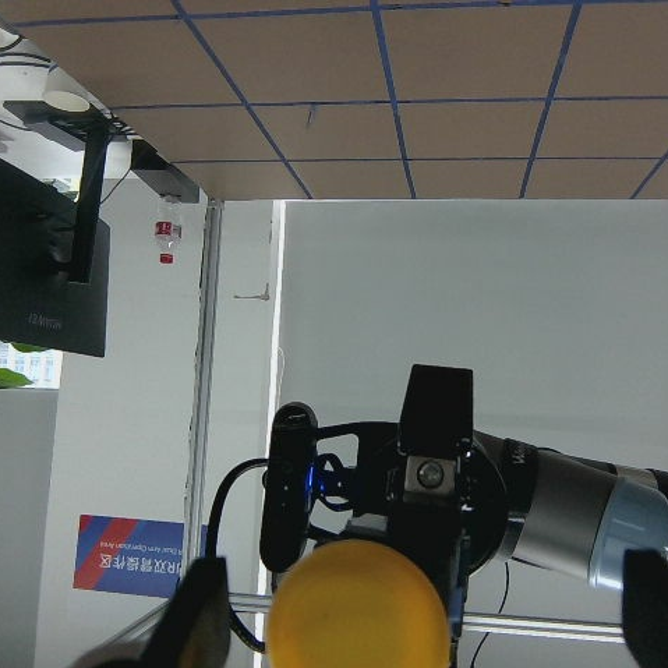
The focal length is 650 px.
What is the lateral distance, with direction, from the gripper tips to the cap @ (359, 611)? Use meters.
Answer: 0.016 left
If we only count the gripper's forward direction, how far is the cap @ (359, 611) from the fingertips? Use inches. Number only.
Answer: 0.3
